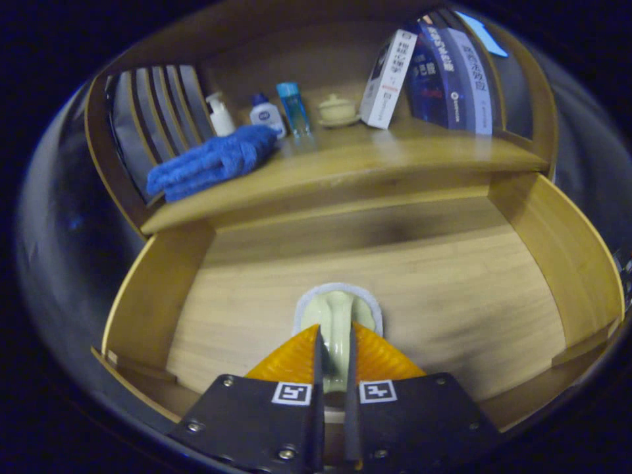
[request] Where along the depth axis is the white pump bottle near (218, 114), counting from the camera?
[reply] About 35.9 cm
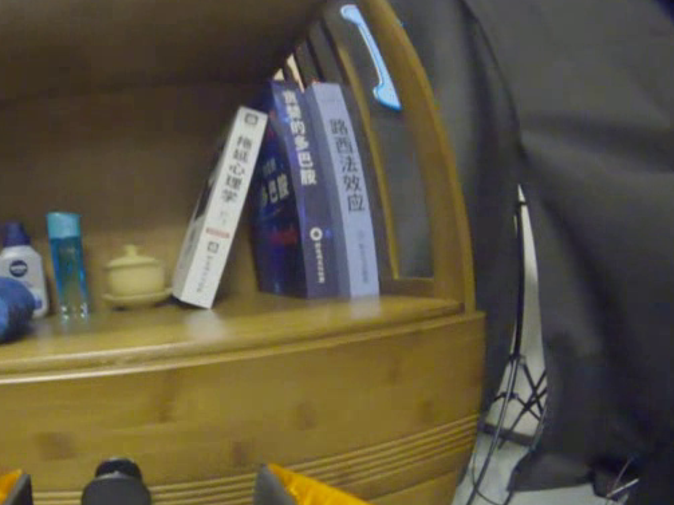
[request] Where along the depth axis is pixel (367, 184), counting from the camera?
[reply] About 45.8 cm
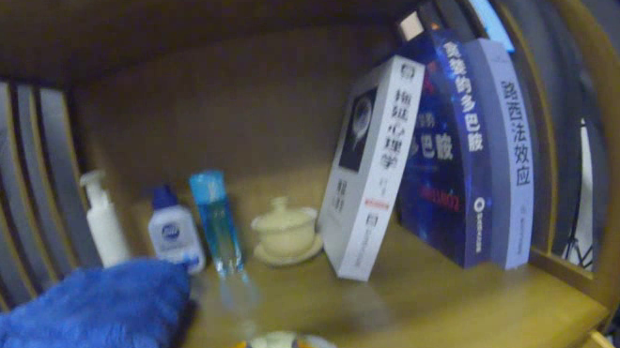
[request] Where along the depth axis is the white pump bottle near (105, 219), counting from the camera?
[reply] About 34.0 cm
